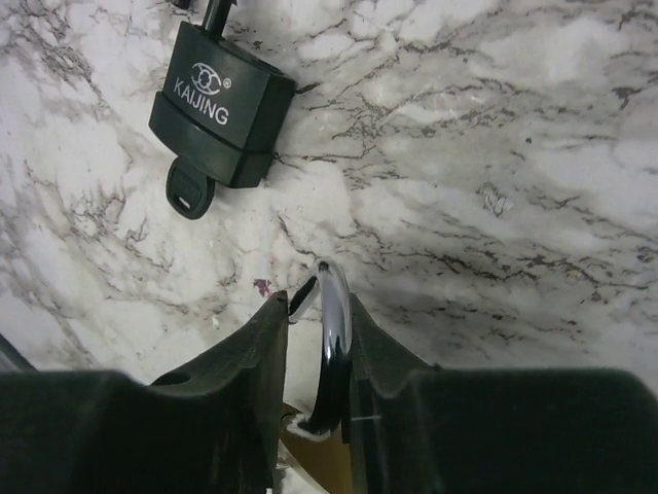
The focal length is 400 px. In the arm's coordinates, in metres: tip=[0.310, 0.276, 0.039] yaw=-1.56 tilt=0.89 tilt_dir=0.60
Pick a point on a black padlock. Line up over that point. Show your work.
Black padlock: pixel (220, 107)
Spot straight below the gripper: (349, 288)
Error right in the image ≈ -0.039 m
Error up in the image ≈ 0.073 m
Image right, in the arm's axes = (cos(yaw), sin(yaw)) = (cos(-1.56), sin(-1.56)) = (0.011, -1.000)
Image up, in the arm's axes = (-sin(yaw), cos(yaw)) = (1.000, 0.011)
Move = error right × image right + error up × image up = -0.039 × (0.011, -1.000) + 0.073 × (1.000, 0.011) = (0.073, 0.040) m
Target = tip + move = (0.310, 0.276) + (0.073, 0.040) = (0.383, 0.316) m
Length of the move = √(0.073² + 0.040²) = 0.083 m
Lined up to begin with (within 0.02 m)? 0.083 ≥ 0.02, so no
